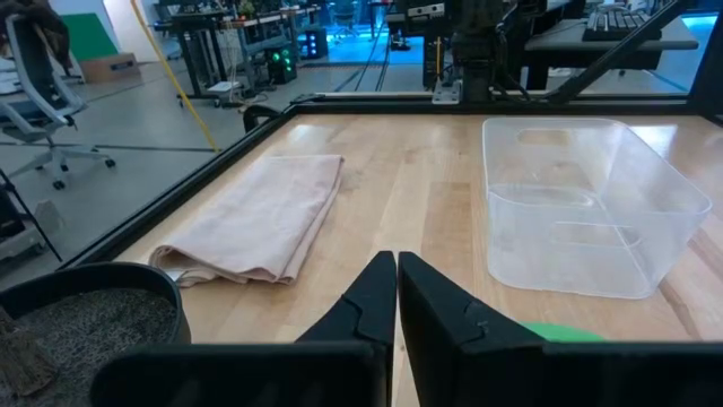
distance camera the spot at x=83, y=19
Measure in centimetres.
Roughly 515.8 centimetres
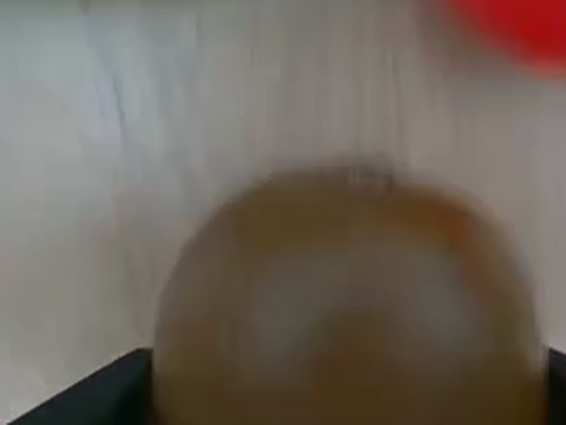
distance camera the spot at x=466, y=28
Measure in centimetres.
Roughly 11.0 centimetres
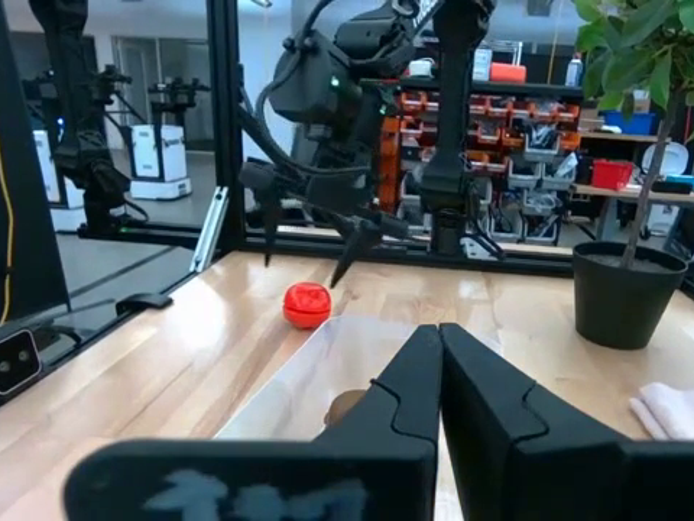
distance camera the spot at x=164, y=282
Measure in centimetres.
Roughly 66.4 centimetres
